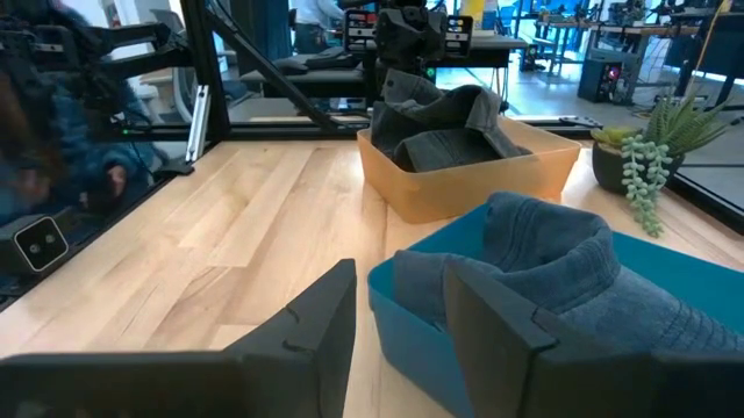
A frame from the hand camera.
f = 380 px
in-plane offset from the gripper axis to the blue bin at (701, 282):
Right 9 inches / down 3 inches
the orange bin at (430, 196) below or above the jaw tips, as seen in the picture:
Above
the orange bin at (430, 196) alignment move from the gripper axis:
Right 2 inches / down 3 inches
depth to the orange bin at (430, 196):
17 inches
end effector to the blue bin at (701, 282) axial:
5 inches
